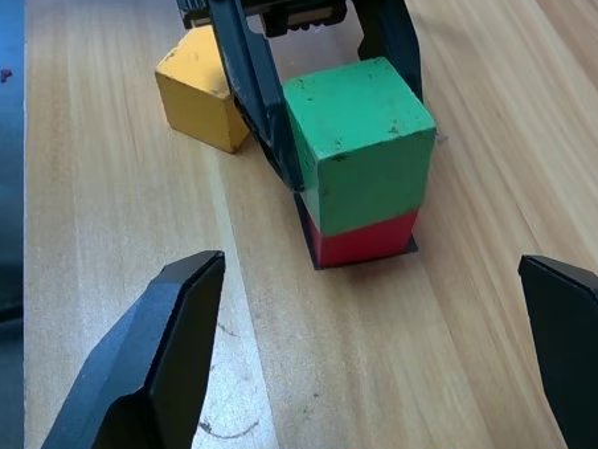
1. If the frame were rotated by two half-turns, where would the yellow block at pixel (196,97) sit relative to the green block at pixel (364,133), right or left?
Left
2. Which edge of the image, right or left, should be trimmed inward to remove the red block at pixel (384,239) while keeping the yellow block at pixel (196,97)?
Right
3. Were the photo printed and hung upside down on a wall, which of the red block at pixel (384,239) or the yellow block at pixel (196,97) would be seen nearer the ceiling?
The red block
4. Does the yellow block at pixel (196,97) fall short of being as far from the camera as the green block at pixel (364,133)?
No
